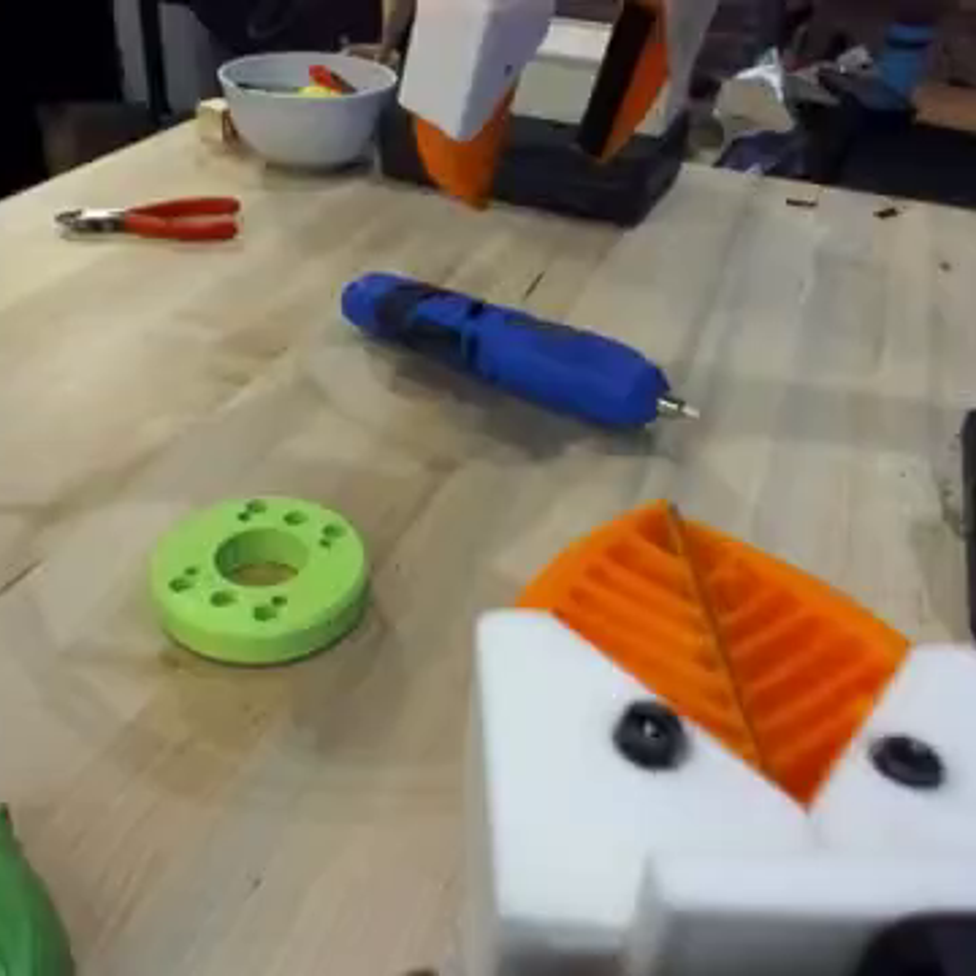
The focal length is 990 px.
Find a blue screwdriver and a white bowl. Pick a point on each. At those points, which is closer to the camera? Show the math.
Blue screwdriver: at (508, 356), depth ≈ 54.0 cm
White bowl: at (307, 107), depth ≈ 79.7 cm
Comparison: 54.0 < 79.7
Answer: blue screwdriver
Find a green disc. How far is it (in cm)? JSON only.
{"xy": [256, 576], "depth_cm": 42.4}
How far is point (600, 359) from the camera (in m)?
0.517
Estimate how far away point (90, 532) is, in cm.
44.8
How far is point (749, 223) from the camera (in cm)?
80.7
